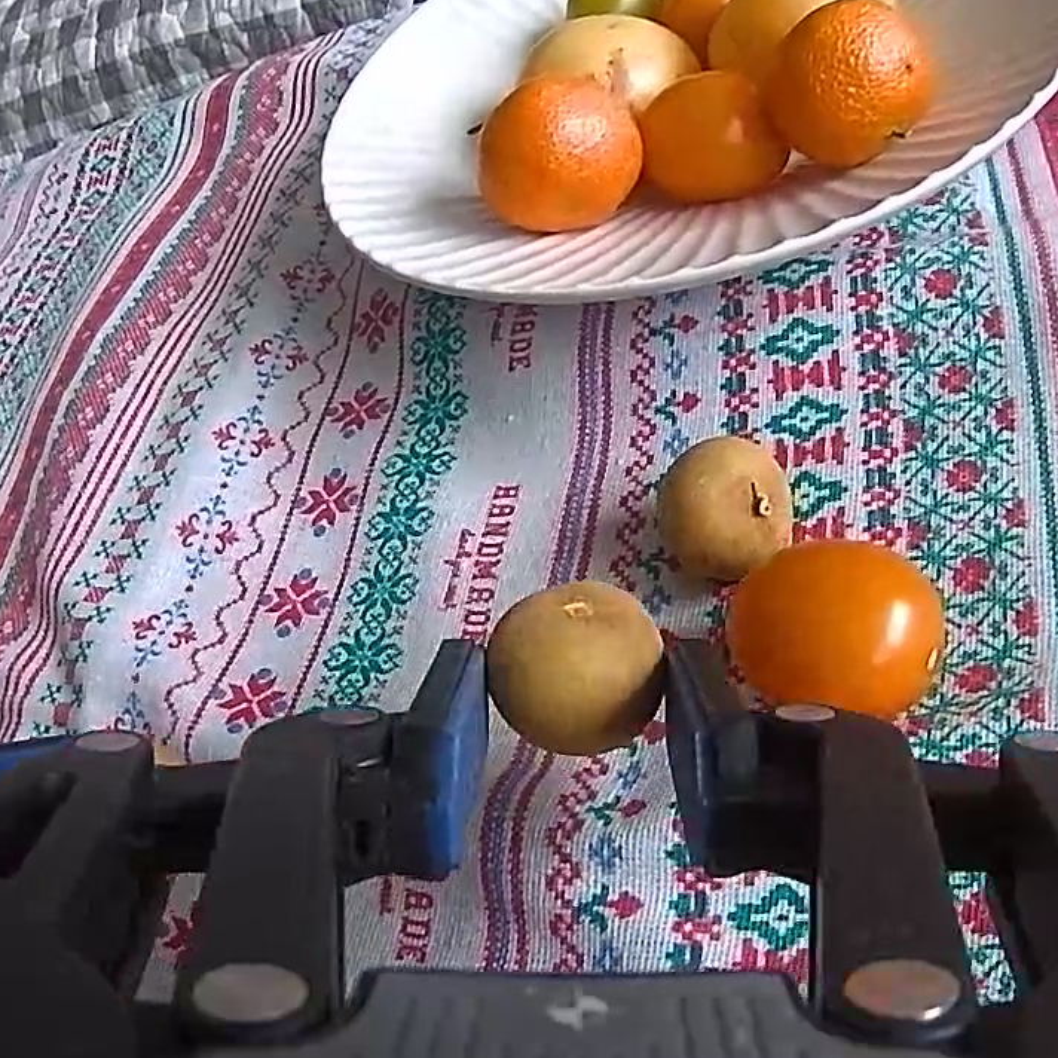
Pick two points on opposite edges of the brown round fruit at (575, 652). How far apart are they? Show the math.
Physical span ≈ 2.2 cm
Endpoints: (575, 583), (575, 754)
Span in pixels = 754 - 583 = 171 px
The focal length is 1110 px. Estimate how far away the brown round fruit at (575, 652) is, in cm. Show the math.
Distance from the camera = focal length × physical span / span in pixels = 1110 × 2.2 / 171 = 14.3 cm
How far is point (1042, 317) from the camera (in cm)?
20.6
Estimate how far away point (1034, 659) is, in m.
0.168
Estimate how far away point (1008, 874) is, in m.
0.083
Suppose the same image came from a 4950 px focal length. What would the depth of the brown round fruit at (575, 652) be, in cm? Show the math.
Distance from the camera = focal length × physical span / span in pixels = 4950 × 2.2 / 171 = 63.7 cm
